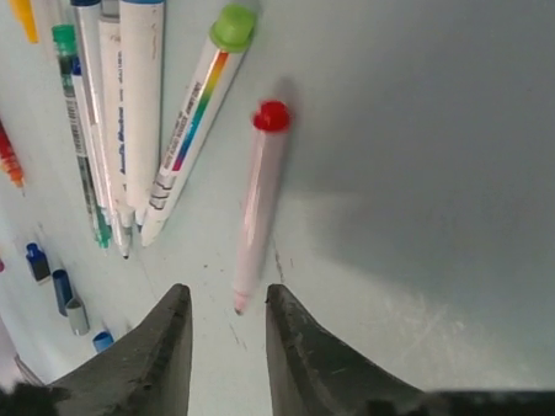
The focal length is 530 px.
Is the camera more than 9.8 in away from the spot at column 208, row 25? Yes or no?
No
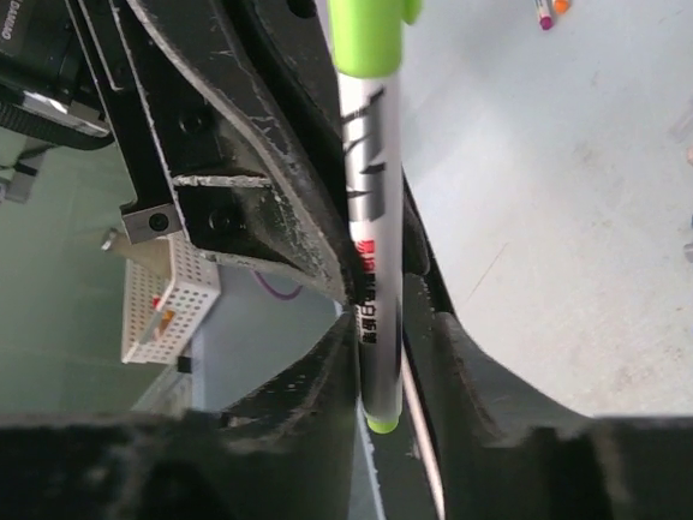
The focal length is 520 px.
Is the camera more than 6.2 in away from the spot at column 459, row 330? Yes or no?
No
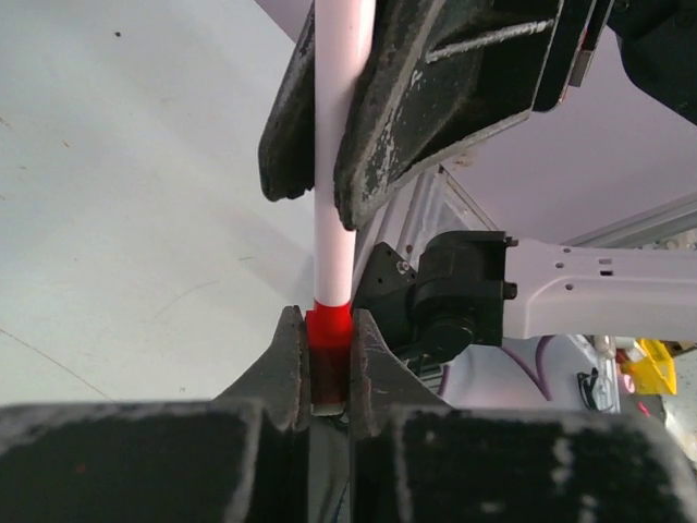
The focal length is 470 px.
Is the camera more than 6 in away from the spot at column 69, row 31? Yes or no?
Yes
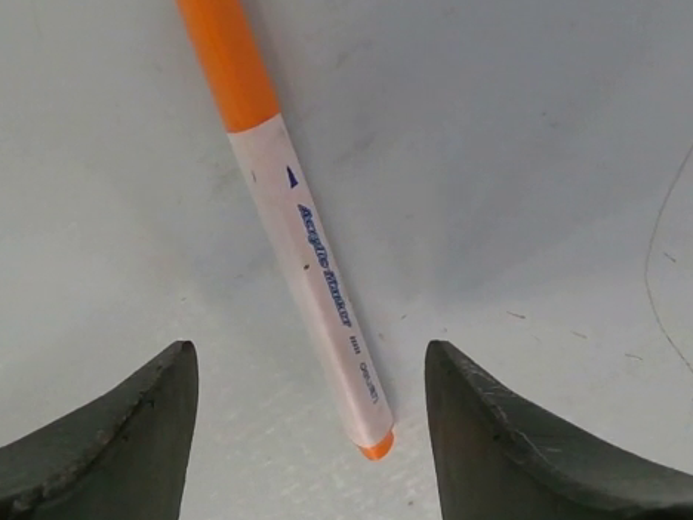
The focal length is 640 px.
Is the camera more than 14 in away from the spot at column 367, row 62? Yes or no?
No
